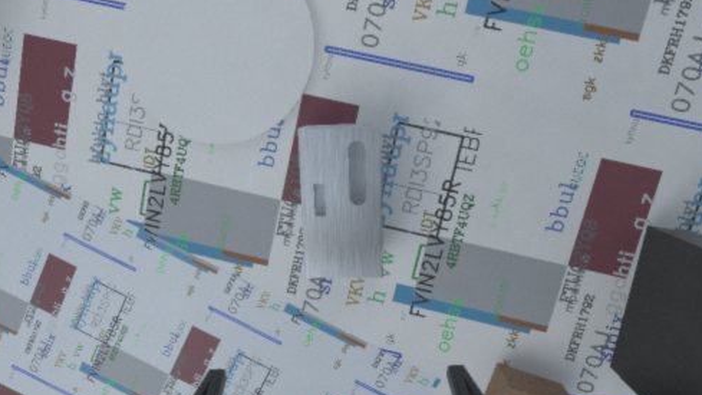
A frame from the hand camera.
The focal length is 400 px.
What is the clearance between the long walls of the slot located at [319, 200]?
about 0.5cm
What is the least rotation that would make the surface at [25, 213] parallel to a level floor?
about 0°
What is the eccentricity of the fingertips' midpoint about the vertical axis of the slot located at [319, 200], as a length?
about 4.4cm
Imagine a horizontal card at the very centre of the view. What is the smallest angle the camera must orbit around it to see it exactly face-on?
about 13°
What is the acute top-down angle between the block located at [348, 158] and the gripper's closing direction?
about 89°
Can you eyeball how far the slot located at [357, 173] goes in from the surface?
about 0.8cm
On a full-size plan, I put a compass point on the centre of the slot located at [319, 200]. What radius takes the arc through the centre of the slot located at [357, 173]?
about 2.2cm
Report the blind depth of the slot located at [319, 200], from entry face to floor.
about 0.5cm
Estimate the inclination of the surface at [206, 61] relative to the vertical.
about 90°
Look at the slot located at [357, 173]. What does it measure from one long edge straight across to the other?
about 0.8cm
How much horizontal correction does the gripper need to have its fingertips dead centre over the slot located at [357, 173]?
about 5.6cm
